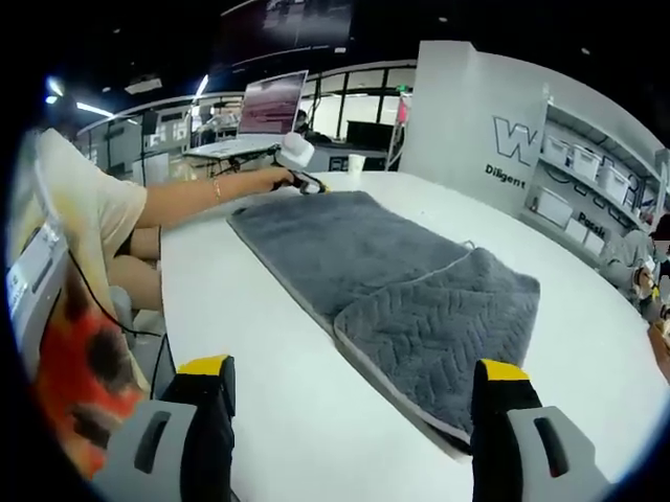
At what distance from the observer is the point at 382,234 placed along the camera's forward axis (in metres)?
0.40

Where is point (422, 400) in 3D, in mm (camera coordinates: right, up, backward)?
(62, -114, -148)

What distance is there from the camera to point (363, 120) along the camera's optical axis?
12.003 ft

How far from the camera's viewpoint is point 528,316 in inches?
9.44

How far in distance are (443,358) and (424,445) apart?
88 mm

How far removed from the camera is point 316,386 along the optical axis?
16.1cm

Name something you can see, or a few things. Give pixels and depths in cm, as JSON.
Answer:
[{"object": "towel", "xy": [387, 282], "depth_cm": 27.9}]

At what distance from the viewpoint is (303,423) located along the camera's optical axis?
13.1 centimetres

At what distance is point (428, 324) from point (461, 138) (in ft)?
9.15

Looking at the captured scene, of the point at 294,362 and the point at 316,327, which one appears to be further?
the point at 316,327

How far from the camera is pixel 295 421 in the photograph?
5.16 inches

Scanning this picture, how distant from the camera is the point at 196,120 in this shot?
12.802 ft

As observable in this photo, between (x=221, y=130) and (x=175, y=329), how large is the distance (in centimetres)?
478.9

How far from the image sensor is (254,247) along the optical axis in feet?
1.03

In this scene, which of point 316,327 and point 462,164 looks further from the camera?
point 462,164

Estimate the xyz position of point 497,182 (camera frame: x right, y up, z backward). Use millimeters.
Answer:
(1766, 923, -2046)

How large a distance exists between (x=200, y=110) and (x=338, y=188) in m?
6.17

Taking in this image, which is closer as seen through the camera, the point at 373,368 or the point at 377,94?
the point at 373,368
